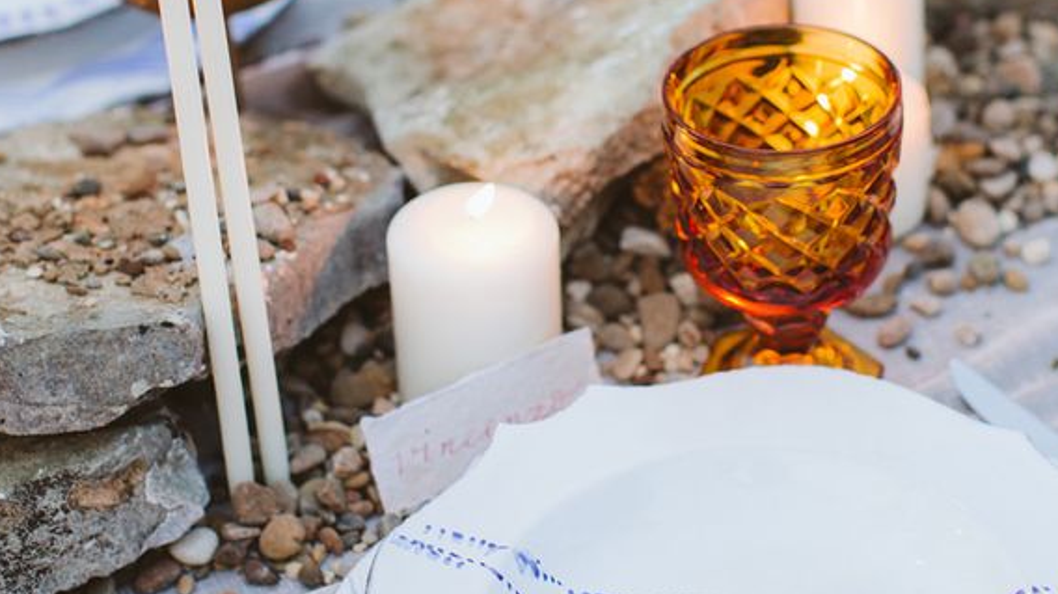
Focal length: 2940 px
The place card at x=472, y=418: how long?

roughly 9.3 cm

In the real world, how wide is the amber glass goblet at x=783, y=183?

roughly 7.9 cm

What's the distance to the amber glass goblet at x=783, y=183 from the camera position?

roughly 103.6 cm

